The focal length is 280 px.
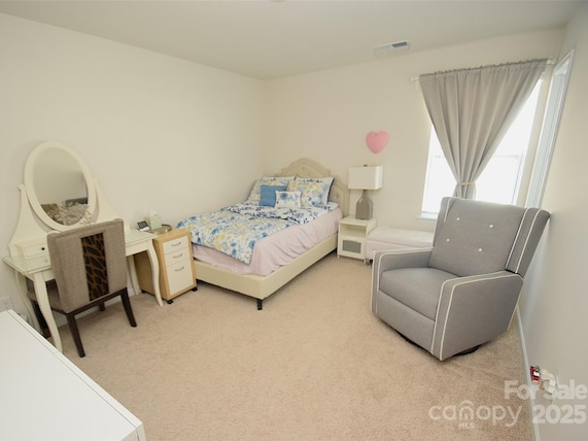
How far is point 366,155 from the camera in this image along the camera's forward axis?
3640mm

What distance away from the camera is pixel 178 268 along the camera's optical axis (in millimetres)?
2658

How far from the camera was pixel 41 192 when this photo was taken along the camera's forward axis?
2.10 m

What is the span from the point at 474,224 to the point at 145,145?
9.94 ft

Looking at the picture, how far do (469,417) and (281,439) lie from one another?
1.02 meters

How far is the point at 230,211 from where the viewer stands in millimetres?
3468

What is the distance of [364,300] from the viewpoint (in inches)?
105

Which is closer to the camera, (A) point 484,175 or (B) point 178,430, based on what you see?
(B) point 178,430

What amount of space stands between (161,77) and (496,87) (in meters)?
3.33

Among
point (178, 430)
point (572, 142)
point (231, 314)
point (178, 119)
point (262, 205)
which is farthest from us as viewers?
point (262, 205)

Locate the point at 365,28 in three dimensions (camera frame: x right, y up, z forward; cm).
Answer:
(59, 161, 235)

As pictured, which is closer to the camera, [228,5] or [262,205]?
[228,5]

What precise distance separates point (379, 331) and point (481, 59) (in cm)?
279

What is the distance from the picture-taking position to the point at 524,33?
8.57ft

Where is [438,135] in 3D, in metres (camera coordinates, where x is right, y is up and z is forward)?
(1.55, 0.92, 3.08)

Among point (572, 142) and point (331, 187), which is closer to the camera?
point (572, 142)

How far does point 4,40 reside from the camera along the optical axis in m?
1.83

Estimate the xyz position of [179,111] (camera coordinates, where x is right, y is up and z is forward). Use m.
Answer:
(-1.29, 1.22, 3.05)

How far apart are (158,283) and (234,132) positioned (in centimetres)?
228

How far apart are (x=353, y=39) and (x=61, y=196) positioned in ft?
9.56

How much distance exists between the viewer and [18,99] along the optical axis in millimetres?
1926

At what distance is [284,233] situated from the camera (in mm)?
2766

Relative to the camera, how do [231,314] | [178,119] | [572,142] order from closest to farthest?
[572,142] → [231,314] → [178,119]
